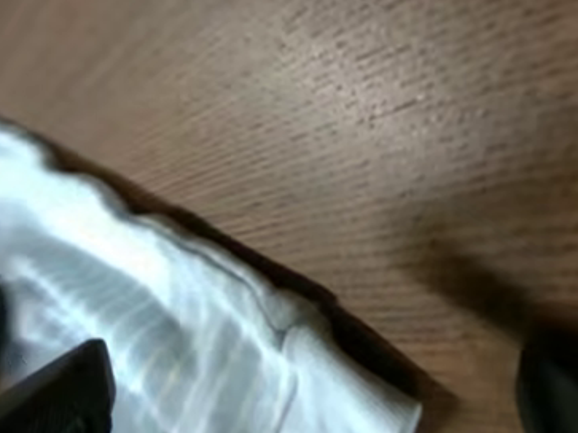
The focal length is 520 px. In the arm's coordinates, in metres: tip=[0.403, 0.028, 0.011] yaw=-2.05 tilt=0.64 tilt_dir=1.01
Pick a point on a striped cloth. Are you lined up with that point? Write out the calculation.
Striped cloth: at (242, 392)
Where the gripper would land if it went straight down: (396, 301)
Gap right in the image ≈ -0.047 m
Gap up in the image ≈ -0.050 m
Image right, in the arm's axes = (cos(yaw), sin(yaw)) = (cos(-2.05), sin(-2.05)) = (-0.461, -0.887)
Image up, in the arm's axes = (-sin(yaw), cos(yaw)) = (0.887, -0.461)
Move = gap right * image right + gap up * image up = -0.047 * (-0.461, -0.887) + (-0.050) * (0.887, -0.461) = (-0.023, 0.065) m
New position = tip + move = (0.403, 0.028) + (-0.023, 0.065) = (0.380, 0.093) m
Distance to move = sqrt((-0.023)^2 + 0.065^2) = 0.069 m
Lined up (within 0.02 m)? 0.069 >= 0.02, so no
